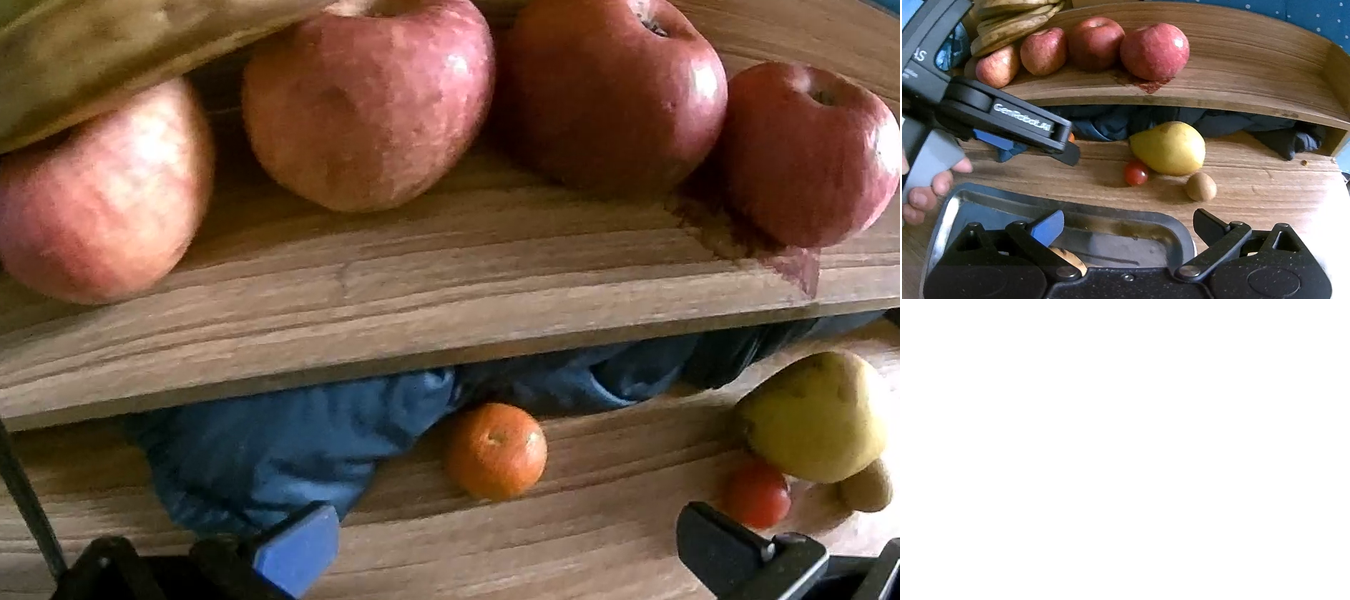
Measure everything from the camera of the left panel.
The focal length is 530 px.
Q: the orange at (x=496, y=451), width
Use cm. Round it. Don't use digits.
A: Three centimetres
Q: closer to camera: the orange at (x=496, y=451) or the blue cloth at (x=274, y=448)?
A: The blue cloth
